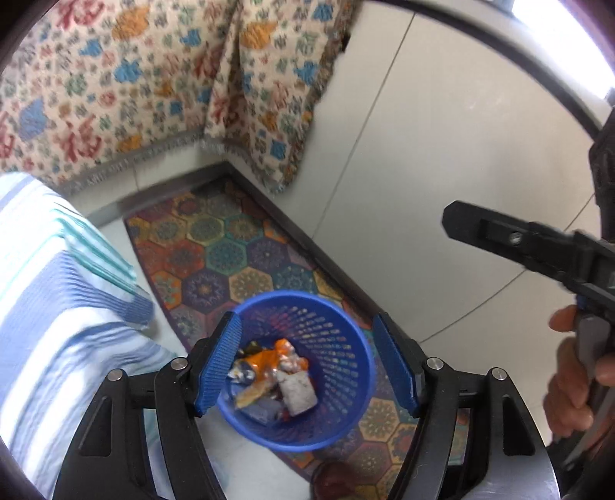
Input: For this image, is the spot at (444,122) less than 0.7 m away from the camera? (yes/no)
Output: Yes.
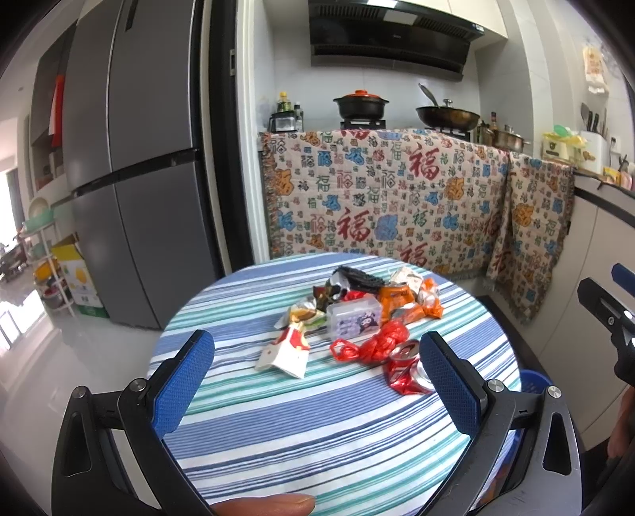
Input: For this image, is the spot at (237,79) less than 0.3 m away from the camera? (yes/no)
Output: No.
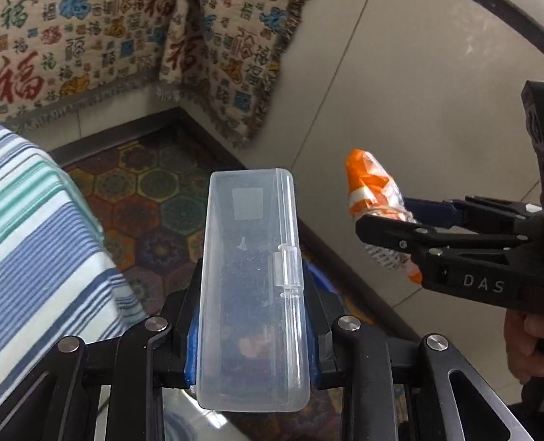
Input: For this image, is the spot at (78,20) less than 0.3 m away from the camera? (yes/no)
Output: No.
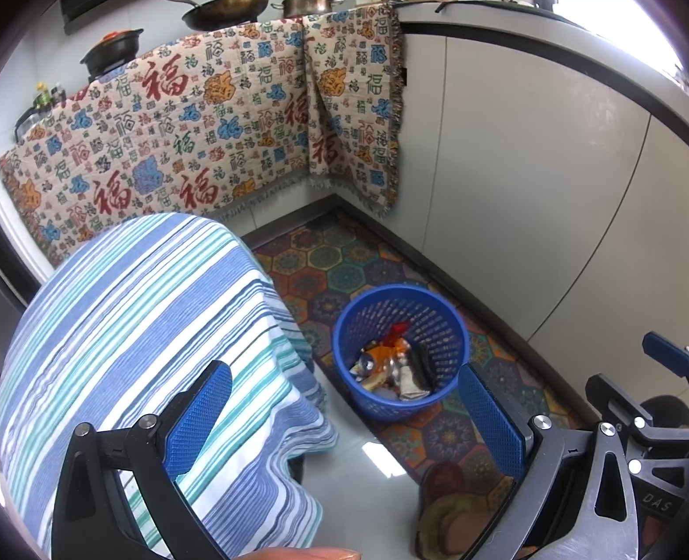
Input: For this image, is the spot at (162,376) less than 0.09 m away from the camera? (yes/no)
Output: No.
